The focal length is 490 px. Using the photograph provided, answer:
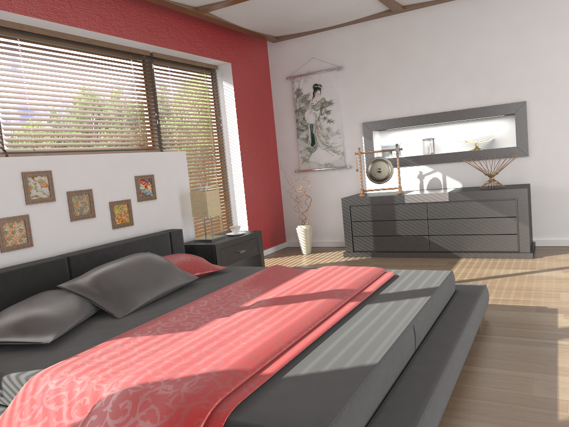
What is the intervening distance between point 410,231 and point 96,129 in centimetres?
292

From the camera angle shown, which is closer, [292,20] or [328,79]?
[292,20]

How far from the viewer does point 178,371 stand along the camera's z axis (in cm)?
162

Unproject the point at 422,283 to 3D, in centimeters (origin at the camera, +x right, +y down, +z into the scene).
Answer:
(72, 37, 259)

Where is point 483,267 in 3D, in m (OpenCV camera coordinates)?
(1.65, 0.45, 4.07)

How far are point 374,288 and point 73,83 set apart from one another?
8.78 ft

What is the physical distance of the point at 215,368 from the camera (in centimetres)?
161

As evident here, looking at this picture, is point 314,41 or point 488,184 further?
point 314,41

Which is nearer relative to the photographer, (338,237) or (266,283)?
(266,283)

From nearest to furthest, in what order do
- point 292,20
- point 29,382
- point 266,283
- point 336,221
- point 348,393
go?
point 348,393, point 29,382, point 266,283, point 292,20, point 336,221

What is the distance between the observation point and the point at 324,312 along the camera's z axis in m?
2.13

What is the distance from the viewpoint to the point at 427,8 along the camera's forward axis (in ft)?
16.1

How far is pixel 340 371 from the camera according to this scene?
5.32 feet

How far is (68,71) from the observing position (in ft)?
11.9

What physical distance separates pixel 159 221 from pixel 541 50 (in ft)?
12.2

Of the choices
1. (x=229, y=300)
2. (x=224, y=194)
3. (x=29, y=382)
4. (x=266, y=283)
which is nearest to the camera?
(x=29, y=382)

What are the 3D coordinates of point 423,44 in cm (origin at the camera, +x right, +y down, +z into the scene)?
(140, -170, 496)

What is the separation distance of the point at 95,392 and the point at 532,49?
15.1ft

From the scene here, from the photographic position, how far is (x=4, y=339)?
214 cm

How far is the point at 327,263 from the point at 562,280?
2.04 metres

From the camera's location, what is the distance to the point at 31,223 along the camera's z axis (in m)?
3.03

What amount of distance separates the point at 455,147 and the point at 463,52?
0.96 metres

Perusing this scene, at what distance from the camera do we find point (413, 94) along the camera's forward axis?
507 centimetres
